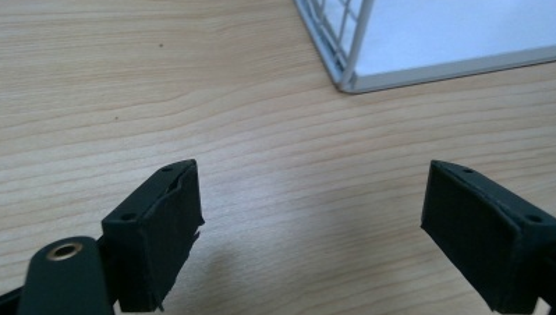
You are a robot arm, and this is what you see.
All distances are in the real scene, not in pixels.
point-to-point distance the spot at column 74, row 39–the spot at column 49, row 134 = 6.9cm
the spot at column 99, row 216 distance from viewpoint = 12.2cm
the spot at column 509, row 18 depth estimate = 16.9cm
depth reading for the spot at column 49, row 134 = 14.2cm
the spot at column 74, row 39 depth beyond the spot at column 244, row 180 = 4.4cm
